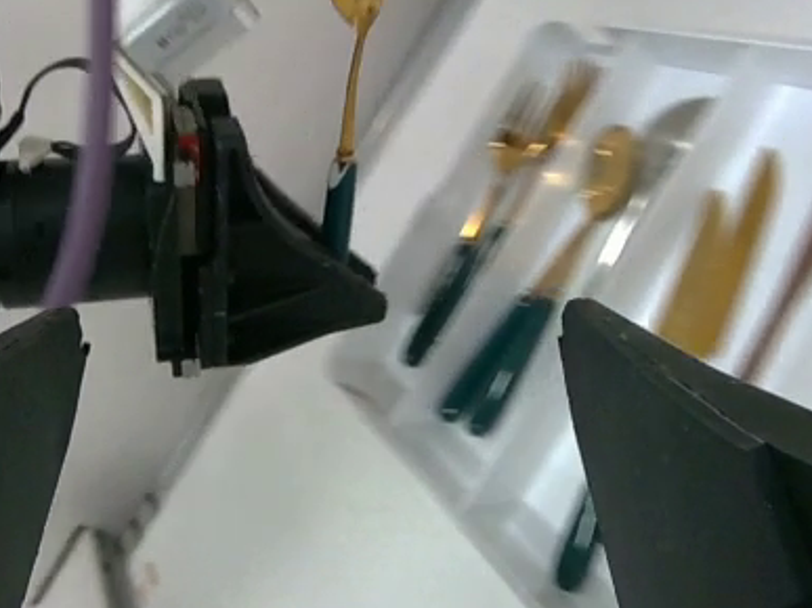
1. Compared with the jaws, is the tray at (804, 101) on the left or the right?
Right.
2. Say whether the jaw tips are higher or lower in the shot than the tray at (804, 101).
Lower.
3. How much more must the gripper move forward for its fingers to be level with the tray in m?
About 0.207 metres.
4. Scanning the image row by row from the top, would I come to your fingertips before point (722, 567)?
Yes.
